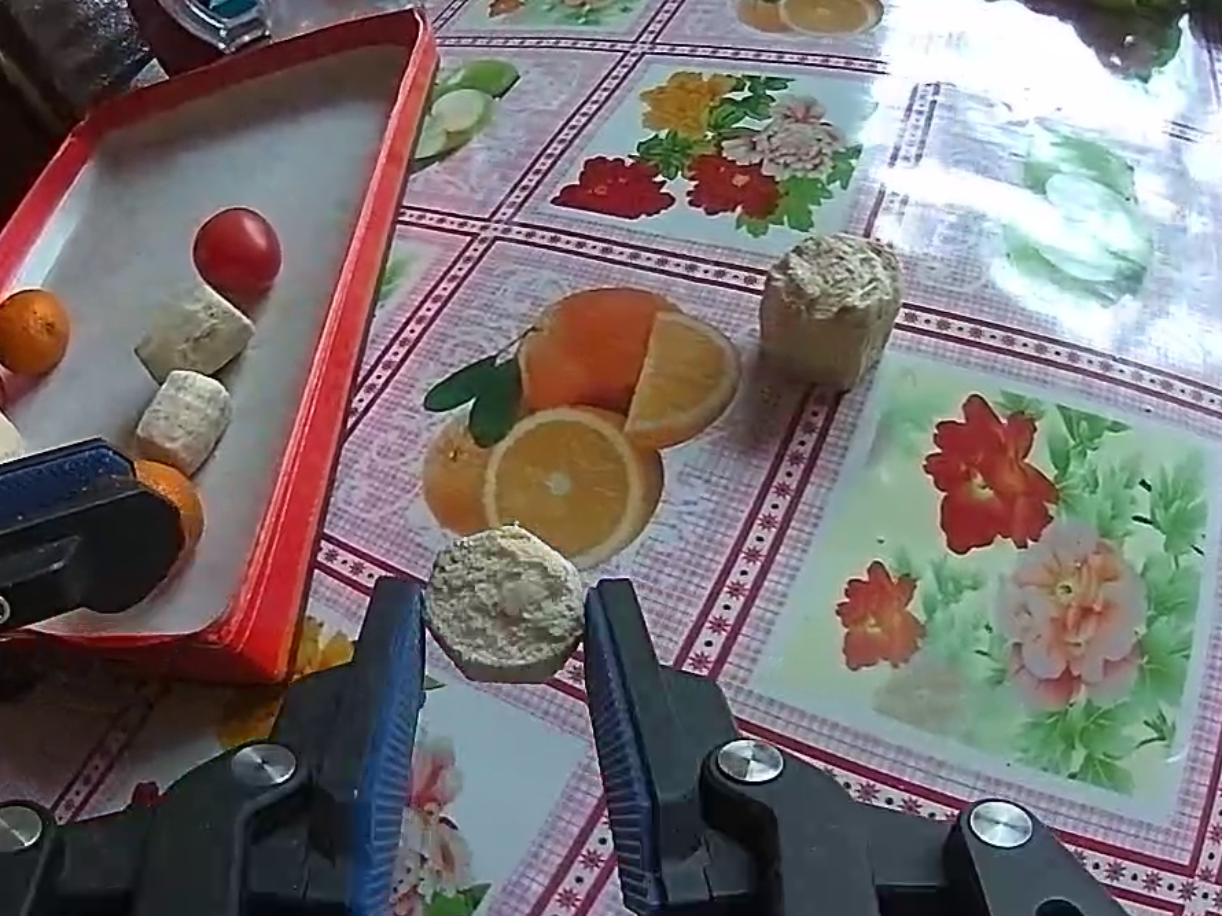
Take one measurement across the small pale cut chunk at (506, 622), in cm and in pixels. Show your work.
Physical size: about 2.3 cm
Endpoints: (506, 526), (506, 681)
Size in the image = 681 - 526 = 155 px
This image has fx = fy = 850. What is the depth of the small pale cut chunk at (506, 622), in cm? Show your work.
Depth = focal length * physical size / size in the image = 850 * 2.3 / 155 = 12.6 cm
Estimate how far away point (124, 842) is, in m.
0.070
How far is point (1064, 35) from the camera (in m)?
0.263
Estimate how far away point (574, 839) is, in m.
0.153
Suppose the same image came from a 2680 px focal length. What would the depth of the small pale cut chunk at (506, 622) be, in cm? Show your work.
Depth = focal length * physical size / size in the image = 2680 * 2.3 / 155 = 39.8 cm
